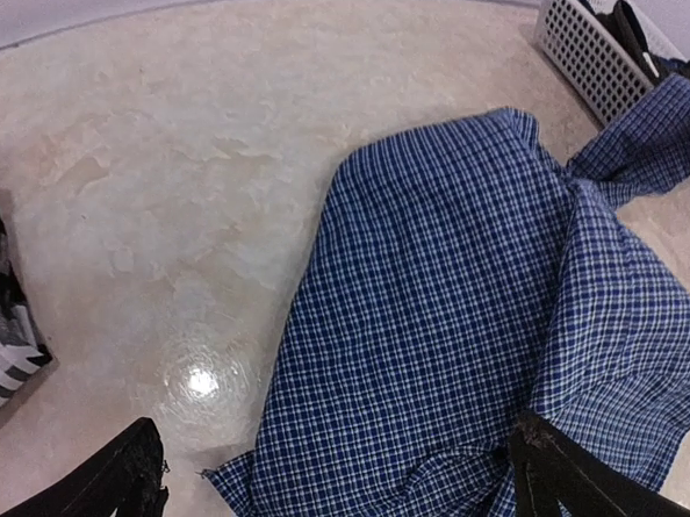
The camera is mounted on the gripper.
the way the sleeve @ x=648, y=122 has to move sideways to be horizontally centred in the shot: left.
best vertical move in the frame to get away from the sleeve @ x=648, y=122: down
